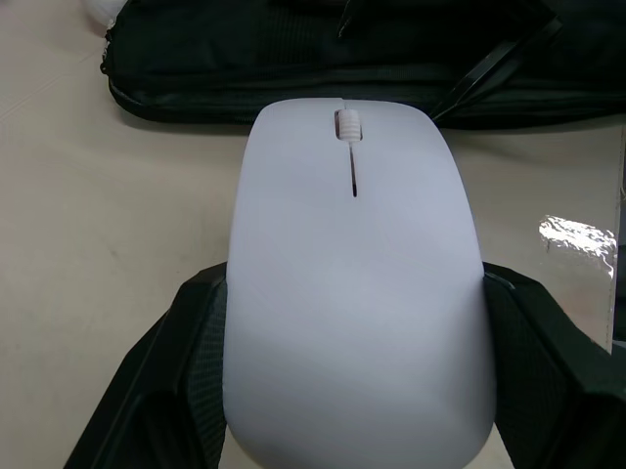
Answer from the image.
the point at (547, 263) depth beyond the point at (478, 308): 4.2 inches.
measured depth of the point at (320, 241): 3.3 inches.
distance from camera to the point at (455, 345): 2.9 inches.
